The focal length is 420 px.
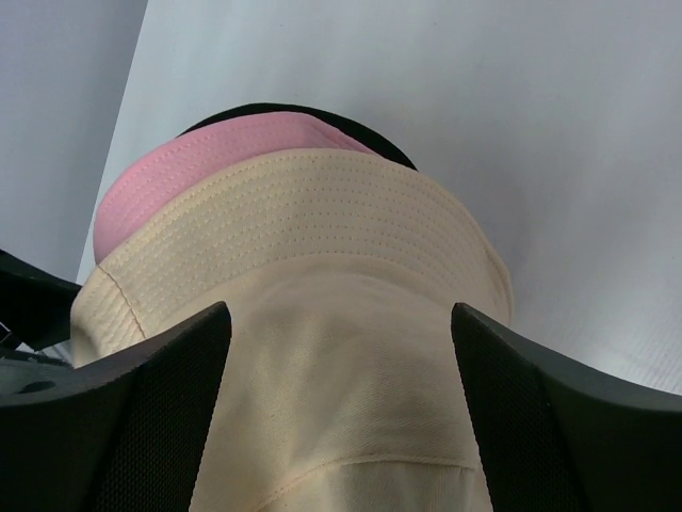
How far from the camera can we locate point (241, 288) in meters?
0.181

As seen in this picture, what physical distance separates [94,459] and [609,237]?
13.59 inches

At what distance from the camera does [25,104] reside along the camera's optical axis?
572 mm

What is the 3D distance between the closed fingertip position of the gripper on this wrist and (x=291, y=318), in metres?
0.023

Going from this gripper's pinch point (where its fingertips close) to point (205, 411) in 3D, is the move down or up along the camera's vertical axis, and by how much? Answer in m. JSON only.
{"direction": "down", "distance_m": 0.029}

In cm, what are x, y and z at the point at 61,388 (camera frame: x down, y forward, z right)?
(2.4, 7.2, -4.9)

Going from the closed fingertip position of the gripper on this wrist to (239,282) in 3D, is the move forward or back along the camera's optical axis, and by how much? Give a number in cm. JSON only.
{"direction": "forward", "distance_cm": 3.4}

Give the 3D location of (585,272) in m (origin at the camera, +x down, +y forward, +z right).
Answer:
(0.015, 0.318, 0.188)

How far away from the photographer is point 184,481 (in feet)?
0.352

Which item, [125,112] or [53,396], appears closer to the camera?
[53,396]

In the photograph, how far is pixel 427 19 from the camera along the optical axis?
1.263 ft

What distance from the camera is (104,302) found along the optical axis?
188 mm

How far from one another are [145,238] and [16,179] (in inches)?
22.38

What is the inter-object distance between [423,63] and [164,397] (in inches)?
14.82

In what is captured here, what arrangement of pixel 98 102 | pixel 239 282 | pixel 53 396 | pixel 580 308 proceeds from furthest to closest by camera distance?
pixel 98 102, pixel 580 308, pixel 239 282, pixel 53 396

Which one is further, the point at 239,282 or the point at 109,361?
the point at 239,282

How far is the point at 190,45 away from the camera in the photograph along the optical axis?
21.34 inches

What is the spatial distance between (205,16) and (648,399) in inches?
23.81

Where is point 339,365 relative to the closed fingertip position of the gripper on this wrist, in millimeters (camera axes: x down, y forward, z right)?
(24, 4, 0)

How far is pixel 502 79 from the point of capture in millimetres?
351

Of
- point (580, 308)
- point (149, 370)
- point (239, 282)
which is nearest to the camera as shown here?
point (149, 370)

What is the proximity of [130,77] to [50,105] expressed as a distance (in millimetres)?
117

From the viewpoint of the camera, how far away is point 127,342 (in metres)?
0.184

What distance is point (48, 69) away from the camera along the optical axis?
578mm

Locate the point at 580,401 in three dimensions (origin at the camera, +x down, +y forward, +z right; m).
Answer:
(0.024, 0.068, 0.039)
